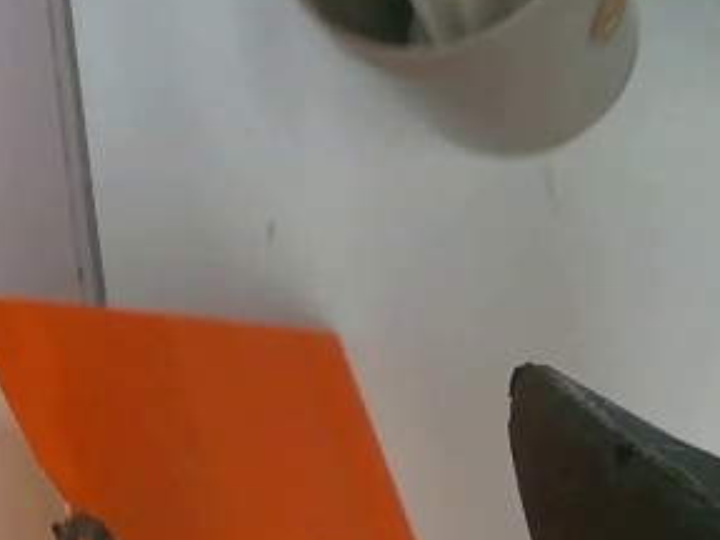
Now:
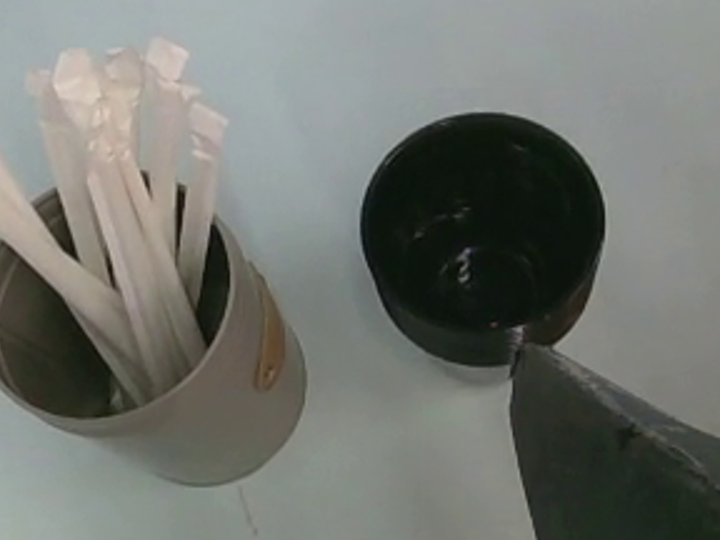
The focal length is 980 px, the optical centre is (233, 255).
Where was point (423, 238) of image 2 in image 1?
out of view
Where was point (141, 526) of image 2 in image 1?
[431, 191]
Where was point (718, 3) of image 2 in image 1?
out of view
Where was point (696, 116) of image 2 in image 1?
out of view
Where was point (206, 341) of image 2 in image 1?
out of view
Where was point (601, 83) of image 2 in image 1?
out of view
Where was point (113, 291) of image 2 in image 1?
out of view
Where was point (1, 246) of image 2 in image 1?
out of view
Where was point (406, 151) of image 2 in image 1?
out of view
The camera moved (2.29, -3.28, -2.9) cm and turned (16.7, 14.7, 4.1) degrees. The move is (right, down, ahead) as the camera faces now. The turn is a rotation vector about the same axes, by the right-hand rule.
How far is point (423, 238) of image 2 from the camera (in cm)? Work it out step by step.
Match in image 1: out of view, so can't triangulate
Depth by eye: about 43.1 cm
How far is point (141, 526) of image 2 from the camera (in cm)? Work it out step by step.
Match in image 1: (431, 191)
Lens distortion: small
With the camera's turn undone = (431, 191) rotated by (-16.7, -14.7, -4.1) degrees = (182, 475)
Shift in y = 475 - 526 = -51 px
Pixels from centre = 475 - 255 = 220 px
Depth = (focal length * move down - pixels from centre * move ahead) / shift = (980 * (-3.28) - 220 * (-2.9)) / (-51) = (-3214.4 - (-638)) / (-51) = -2576.4 / (-51) = 50.5 cm
